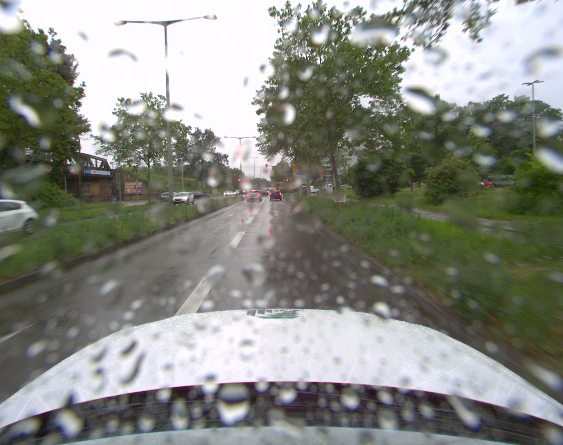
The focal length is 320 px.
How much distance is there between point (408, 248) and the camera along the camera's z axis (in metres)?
5.81

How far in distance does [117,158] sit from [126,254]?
29.0 metres

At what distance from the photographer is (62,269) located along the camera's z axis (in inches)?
244

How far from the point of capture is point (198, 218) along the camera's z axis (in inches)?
677

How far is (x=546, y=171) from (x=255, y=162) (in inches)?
1363

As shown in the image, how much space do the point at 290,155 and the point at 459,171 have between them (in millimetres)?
25820

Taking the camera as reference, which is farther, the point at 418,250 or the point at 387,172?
the point at 387,172

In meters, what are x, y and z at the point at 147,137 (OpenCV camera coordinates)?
(-13.59, -8.48, 30.81)

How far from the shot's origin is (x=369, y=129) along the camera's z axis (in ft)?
51.5

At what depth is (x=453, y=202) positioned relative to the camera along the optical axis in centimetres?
2009

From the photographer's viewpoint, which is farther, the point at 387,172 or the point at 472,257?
the point at 387,172

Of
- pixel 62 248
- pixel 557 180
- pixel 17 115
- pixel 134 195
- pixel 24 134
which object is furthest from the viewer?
pixel 134 195

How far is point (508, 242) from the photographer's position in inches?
267

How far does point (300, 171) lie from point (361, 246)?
37653mm

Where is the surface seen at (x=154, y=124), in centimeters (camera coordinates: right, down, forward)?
(-1337, -1014, 3174)

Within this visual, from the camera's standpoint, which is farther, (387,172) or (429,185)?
(387,172)

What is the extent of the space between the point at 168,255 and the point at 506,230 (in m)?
8.49

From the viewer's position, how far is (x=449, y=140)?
67631 millimetres

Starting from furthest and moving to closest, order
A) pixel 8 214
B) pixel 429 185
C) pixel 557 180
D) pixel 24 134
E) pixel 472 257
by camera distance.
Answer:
pixel 429 185 → pixel 24 134 → pixel 557 180 → pixel 8 214 → pixel 472 257

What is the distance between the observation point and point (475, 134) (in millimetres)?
30029

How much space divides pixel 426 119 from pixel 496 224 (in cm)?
6132

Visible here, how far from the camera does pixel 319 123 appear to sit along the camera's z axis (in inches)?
739

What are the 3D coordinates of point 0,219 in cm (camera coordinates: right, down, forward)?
(-1005, -12, 1095)
